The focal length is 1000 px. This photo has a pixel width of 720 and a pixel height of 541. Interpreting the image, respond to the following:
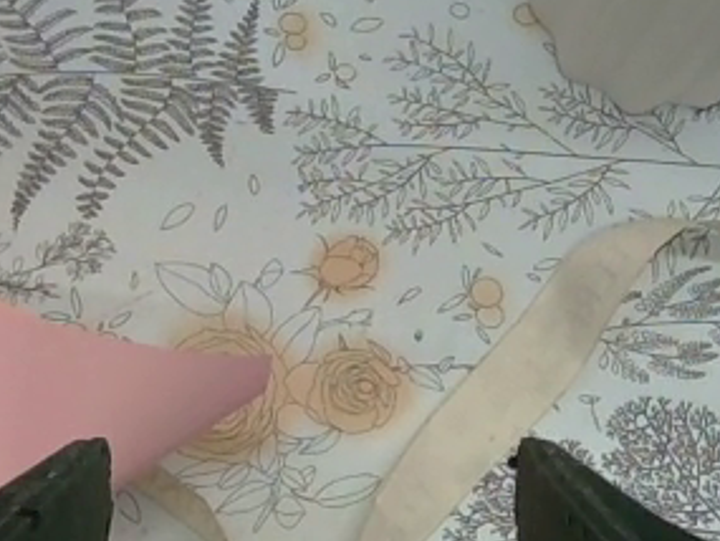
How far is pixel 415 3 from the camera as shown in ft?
1.11

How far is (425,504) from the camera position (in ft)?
0.97

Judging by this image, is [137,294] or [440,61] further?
[440,61]

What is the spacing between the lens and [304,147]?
32.3 cm

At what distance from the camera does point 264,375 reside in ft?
0.81

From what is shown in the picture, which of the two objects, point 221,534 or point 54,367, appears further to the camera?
point 221,534

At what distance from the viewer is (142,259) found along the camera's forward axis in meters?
0.31

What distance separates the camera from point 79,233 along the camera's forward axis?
30.9cm

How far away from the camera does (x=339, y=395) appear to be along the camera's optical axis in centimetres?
30.3

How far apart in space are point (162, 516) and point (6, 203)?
0.11 metres

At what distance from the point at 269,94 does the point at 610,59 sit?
0.354ft

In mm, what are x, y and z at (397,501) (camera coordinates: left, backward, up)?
(-11, -296, -70)

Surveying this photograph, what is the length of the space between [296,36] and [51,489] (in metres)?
0.24

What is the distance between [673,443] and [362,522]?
3.93 inches

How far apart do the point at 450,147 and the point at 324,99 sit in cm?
4.4

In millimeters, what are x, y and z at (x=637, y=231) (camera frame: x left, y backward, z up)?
(-89, -325, 12)

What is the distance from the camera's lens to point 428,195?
322 millimetres

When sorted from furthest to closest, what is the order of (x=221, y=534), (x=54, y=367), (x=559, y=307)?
(x=559, y=307)
(x=221, y=534)
(x=54, y=367)

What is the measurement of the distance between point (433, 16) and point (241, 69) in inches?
2.63

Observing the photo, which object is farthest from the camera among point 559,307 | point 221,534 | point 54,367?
point 559,307

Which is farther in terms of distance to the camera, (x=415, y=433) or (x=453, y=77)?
(x=453, y=77)

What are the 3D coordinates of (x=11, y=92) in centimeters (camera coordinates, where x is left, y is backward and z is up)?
(11.2, -31.9, 5.7)

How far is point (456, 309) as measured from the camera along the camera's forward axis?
1.029 ft
